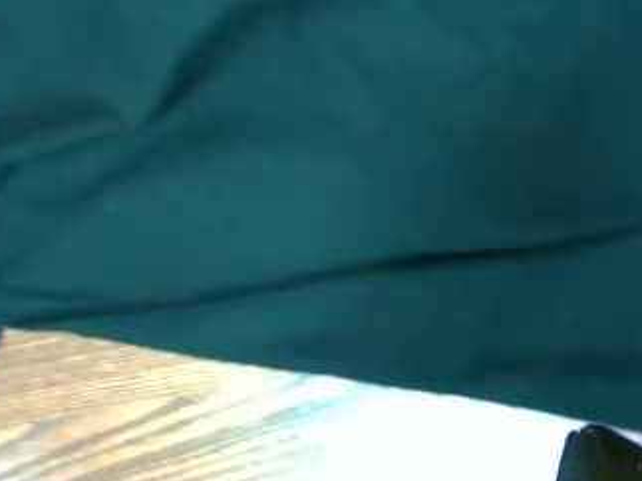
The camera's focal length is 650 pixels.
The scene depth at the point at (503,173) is 29.0 centimeters.
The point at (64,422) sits 38.2 centimeters from the camera.
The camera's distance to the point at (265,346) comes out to 33.8 centimeters.
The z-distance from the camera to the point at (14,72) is 33.0 centimeters.
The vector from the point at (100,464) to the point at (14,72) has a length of 23.5 centimeters.
